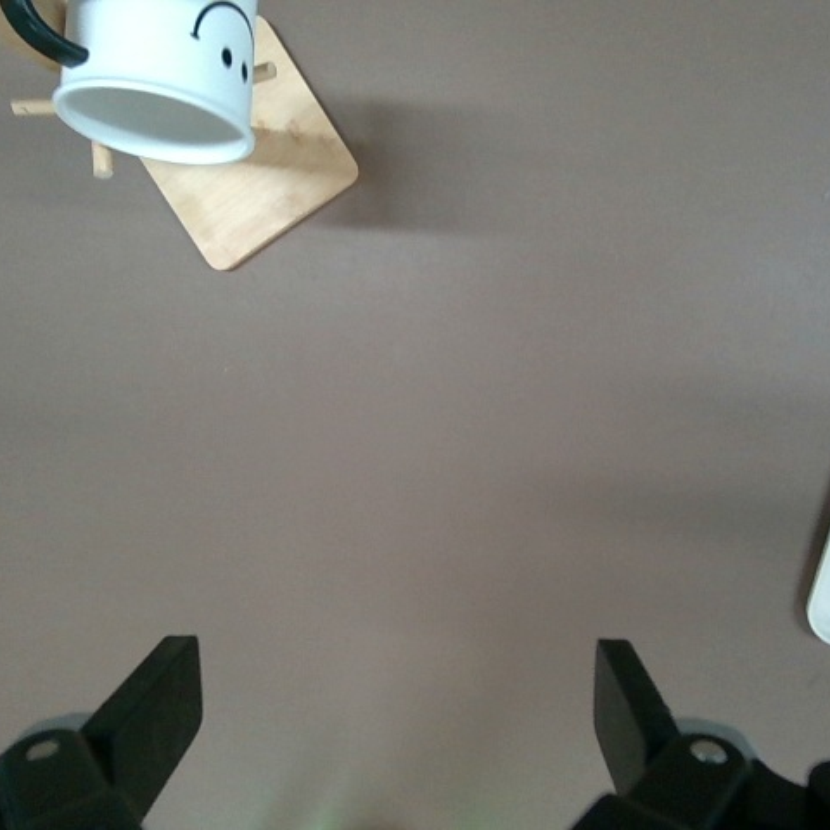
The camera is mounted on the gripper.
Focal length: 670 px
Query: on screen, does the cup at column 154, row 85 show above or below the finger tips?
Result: above
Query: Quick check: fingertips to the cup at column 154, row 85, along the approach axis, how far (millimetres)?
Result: around 158 mm
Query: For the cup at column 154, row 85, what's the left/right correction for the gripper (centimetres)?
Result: left 12.0 cm
